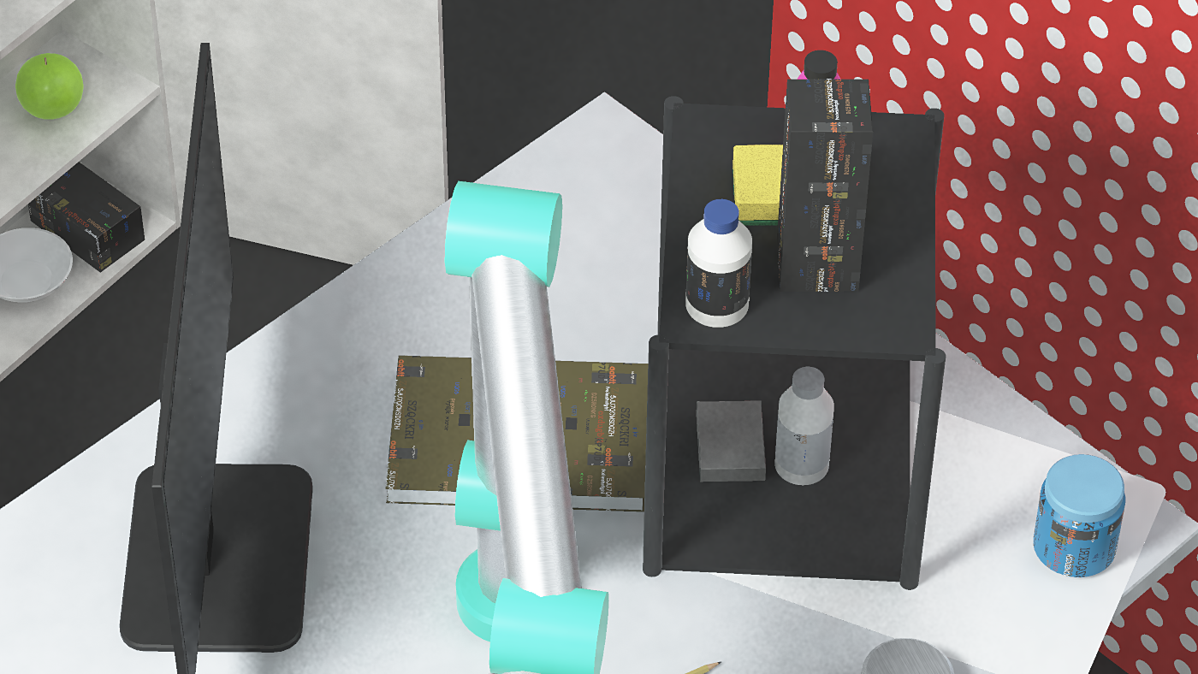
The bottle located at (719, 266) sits 10 feet from the camera.
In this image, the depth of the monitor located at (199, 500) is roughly 11 feet.
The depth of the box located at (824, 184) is 10 feet.
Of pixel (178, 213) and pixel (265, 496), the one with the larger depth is pixel (178, 213).
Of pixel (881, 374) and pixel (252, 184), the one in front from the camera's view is pixel (881, 374).
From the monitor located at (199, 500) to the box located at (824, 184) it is 2 feet.
